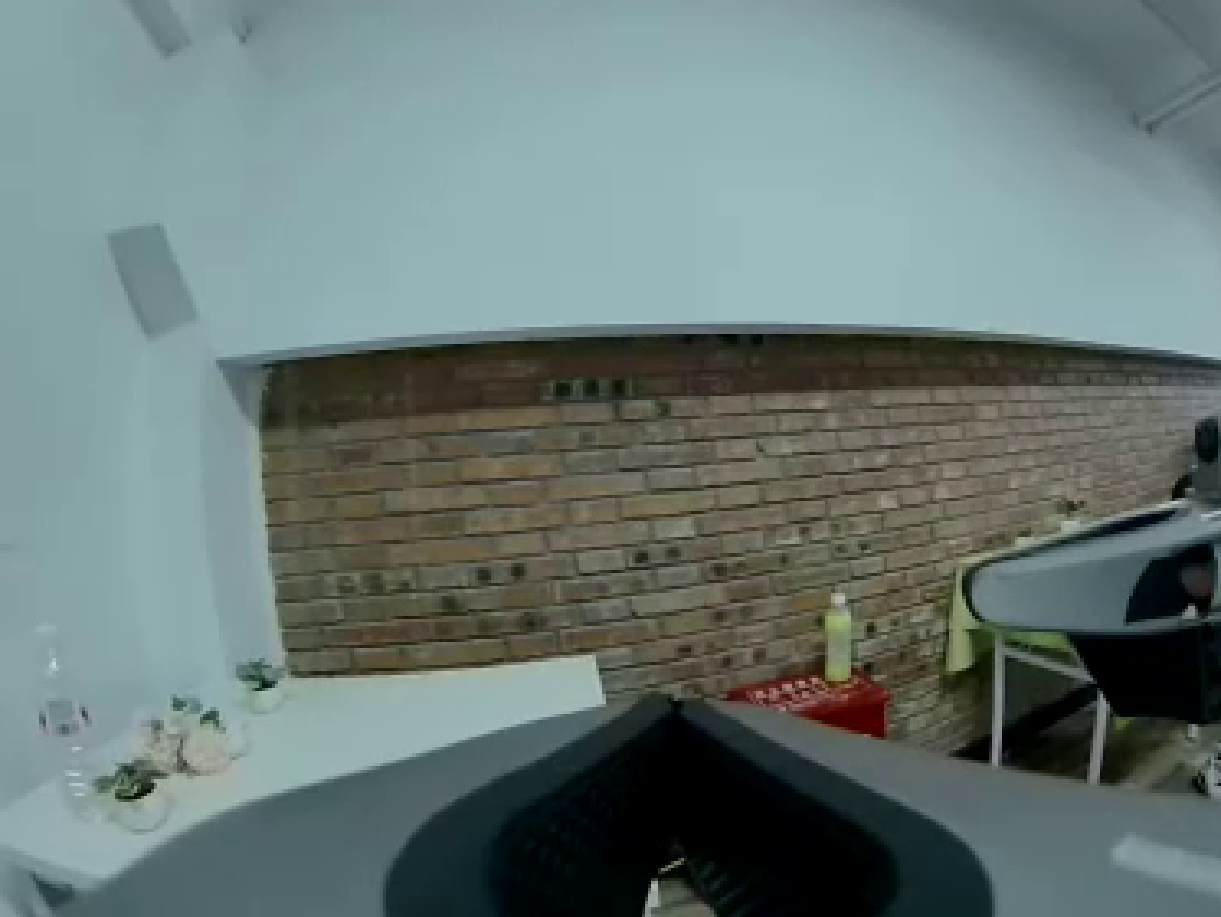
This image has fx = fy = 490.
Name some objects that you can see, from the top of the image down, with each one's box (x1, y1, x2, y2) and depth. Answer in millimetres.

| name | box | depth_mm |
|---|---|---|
| yellow-green cloth | [943, 550, 1074, 675] | 1338 |
| yellow bottle | [825, 593, 854, 684] | 1162 |
| small potted plant | [236, 658, 285, 714] | 623 |
| red box | [727, 675, 890, 740] | 1054 |

